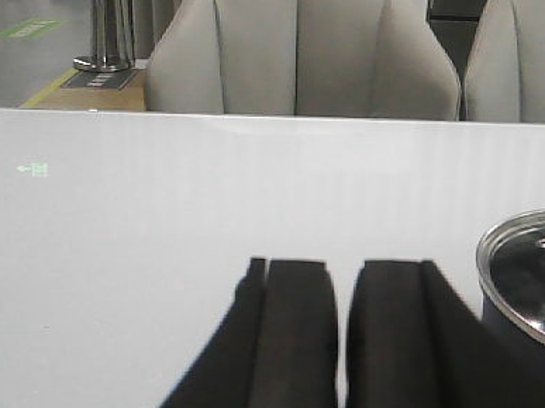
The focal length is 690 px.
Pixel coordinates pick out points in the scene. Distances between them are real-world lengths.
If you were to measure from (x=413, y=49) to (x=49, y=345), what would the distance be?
0.770 meters

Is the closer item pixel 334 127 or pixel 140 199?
pixel 140 199

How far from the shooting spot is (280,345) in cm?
9.5

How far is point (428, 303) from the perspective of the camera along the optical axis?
104mm

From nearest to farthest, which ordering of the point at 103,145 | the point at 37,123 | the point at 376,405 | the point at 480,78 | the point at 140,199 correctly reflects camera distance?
the point at 376,405, the point at 140,199, the point at 103,145, the point at 37,123, the point at 480,78

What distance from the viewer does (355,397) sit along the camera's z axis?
9.0 cm

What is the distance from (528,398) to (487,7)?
1145 mm

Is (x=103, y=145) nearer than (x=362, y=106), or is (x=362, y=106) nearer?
(x=103, y=145)

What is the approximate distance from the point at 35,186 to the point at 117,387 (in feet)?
0.993

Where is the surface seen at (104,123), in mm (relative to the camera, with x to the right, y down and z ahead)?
(-192, -94, 821)

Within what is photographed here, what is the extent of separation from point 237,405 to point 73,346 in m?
0.386

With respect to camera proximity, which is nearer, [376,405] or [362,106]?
[376,405]

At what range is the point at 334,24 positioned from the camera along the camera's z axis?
1.100 metres

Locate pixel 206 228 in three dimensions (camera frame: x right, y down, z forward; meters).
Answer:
(-0.054, 0.020, 0.590)

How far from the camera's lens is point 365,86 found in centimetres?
109.9

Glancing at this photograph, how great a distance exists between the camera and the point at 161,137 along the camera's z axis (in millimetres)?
787

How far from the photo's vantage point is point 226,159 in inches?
28.92

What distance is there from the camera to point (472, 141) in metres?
0.804

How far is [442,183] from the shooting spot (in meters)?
0.689

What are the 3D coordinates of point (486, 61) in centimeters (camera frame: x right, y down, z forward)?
(33.6, -22.4, 105.4)

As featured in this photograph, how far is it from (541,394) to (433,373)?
0.051 feet

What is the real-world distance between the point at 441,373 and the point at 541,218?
352 mm

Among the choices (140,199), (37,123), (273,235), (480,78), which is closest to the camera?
(273,235)
